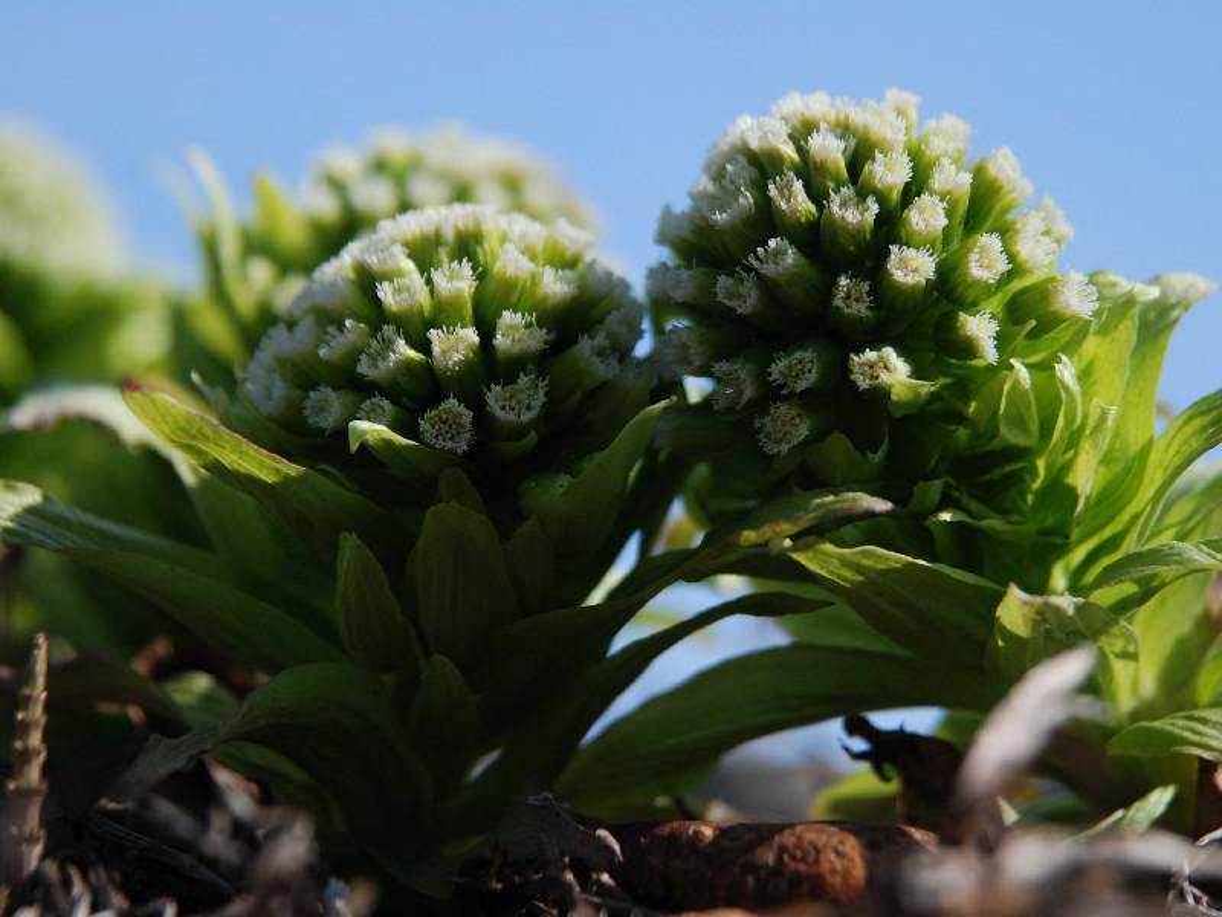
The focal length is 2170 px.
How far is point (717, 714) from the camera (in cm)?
36.0
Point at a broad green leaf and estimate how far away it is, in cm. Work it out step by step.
Pixel: (758, 711)
Edge pixels: (565, 769), (978, 668)
Size in pixels = sqrt((978 - 565)^2 + (769 - 668)^2) = 425 px
True size ≈ 7.0 cm
Depth = focal length * true size / size in pixels = 2170 * 7.0 / 425 = 35.7 cm
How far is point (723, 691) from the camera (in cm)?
36.0
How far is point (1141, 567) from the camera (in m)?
0.324
